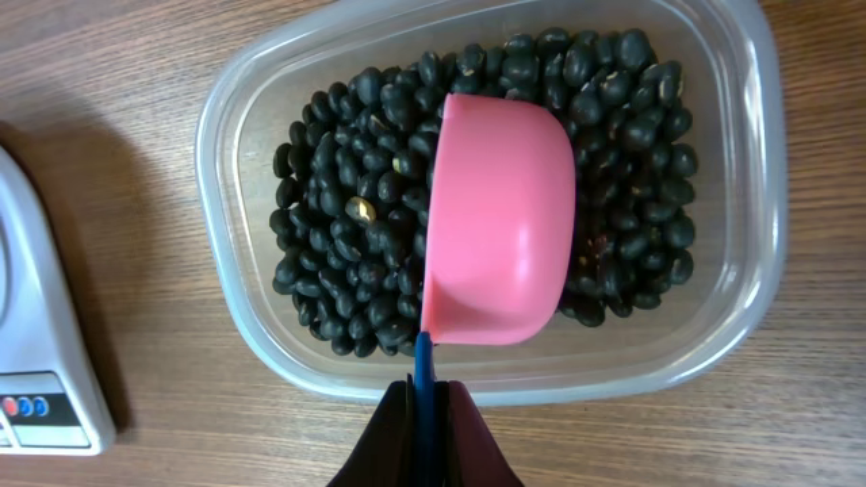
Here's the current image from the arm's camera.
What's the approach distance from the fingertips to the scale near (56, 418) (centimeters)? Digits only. 12.4
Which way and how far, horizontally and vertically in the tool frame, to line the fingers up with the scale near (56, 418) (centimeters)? left: 22.9 and down: 13.7
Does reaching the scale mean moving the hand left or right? left
